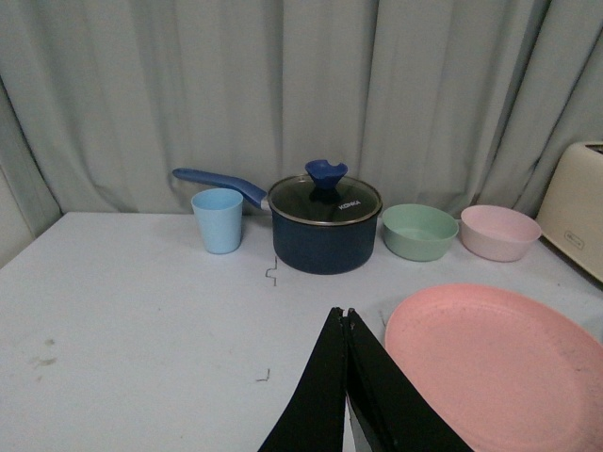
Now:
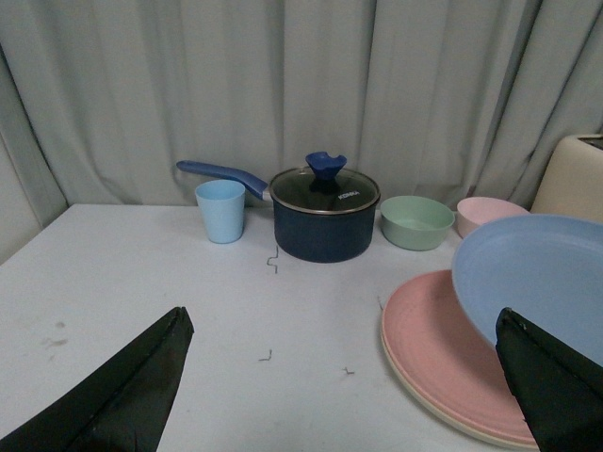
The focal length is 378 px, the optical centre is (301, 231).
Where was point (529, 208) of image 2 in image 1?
[535, 216]
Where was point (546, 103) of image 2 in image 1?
[553, 109]
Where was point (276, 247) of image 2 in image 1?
[275, 257]
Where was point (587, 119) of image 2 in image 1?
[594, 126]
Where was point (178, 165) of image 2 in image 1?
[174, 173]
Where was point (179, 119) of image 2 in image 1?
[175, 125]
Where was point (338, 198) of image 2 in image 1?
[339, 208]
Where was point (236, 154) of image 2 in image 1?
[234, 162]
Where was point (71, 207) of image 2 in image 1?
[64, 215]
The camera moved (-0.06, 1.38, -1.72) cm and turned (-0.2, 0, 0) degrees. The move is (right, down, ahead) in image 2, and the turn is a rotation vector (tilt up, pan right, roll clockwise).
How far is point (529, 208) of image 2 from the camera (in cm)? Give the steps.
Match in image 1: (535, 216)
Lens distortion: small
Without the rotation = (535, 216) rotated by (0.2, 0, 0) degrees = (535, 215)
Parallax in y = 215 - 208 = 7 px, too small to triangulate
Depth ~ 68.8 cm
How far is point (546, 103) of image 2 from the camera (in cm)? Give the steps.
Match in image 1: (553, 109)
Lens distortion: small
Without the rotation = (553, 109) rotated by (0.2, 0, 0) degrees = (553, 108)
Parallax in x = 553 - 546 = 7 px, too small to triangulate
Depth ~ 57.0 cm
